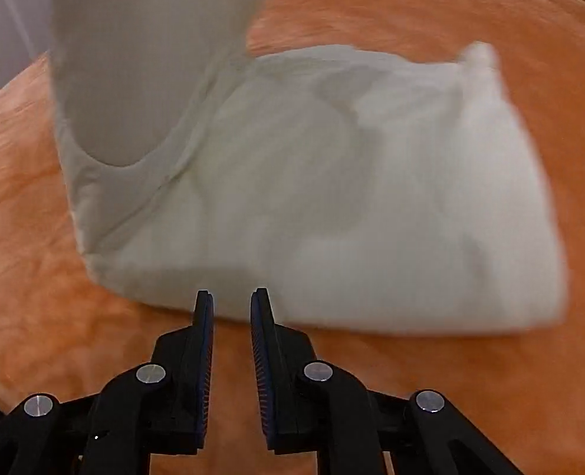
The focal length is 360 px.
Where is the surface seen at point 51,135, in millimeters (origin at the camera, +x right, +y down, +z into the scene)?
(-274, -116, 341)

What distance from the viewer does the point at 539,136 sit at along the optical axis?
309 mm

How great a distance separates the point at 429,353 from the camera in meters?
0.202

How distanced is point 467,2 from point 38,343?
2.855 ft

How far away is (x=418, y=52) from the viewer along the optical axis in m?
0.426

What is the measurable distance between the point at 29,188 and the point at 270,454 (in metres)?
0.320

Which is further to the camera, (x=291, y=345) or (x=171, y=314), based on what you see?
(x=171, y=314)

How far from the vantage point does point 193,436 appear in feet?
0.214

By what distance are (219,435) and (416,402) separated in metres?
0.134

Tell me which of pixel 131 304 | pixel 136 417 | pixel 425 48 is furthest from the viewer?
pixel 425 48

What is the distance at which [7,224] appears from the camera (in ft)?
0.861

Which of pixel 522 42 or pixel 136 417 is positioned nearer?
pixel 136 417

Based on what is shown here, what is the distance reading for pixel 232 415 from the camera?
6.95 inches

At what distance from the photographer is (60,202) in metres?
0.277

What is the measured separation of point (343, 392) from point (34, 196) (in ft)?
1.101

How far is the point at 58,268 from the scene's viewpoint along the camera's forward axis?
23.6 cm

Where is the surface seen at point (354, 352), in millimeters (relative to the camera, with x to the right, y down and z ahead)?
(38, 67, 205)

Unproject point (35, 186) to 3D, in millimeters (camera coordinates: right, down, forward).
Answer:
(-249, -48, 290)

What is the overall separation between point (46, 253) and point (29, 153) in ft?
0.536

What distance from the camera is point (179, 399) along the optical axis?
0.240 ft

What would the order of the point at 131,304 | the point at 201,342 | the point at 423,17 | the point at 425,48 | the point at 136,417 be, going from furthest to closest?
1. the point at 423,17
2. the point at 425,48
3. the point at 131,304
4. the point at 201,342
5. the point at 136,417

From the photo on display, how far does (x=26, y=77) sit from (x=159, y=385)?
645 mm

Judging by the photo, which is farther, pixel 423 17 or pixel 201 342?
pixel 423 17
